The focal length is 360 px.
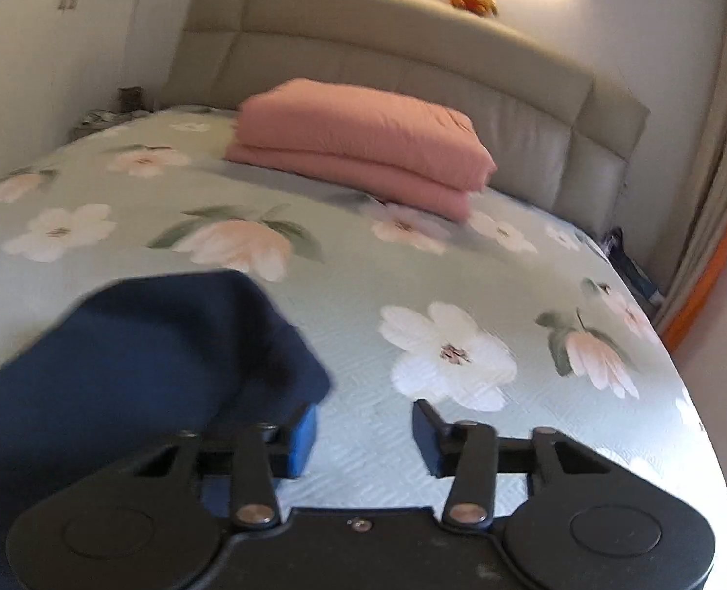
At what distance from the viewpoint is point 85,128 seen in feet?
3.847

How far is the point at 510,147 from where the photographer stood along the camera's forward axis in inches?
45.37

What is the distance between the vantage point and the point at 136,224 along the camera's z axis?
490mm

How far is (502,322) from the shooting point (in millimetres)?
525

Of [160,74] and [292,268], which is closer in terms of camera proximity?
[292,268]

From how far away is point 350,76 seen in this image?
1110 millimetres

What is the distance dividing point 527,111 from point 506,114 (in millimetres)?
88

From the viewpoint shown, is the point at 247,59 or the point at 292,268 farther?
the point at 247,59

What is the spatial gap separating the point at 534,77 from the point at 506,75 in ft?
0.365

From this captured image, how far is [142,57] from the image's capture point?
1.250 m

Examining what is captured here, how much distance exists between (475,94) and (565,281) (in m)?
0.769

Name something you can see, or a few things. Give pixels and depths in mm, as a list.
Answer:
- folded pink blanket (360, 141): 759 mm
- bed (409, 283): 542 mm
- padded beige headboard (409, 64): 1076 mm

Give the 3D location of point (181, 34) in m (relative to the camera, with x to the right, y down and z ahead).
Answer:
(-0.743, -1.093, 1.060)

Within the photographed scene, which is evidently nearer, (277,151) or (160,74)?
(277,151)

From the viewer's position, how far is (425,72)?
1.084 m

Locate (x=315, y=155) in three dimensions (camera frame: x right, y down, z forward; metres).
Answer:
(-0.111, -0.322, 0.785)

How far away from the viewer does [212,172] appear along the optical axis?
71.8 centimetres

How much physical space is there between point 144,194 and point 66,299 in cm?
32.4
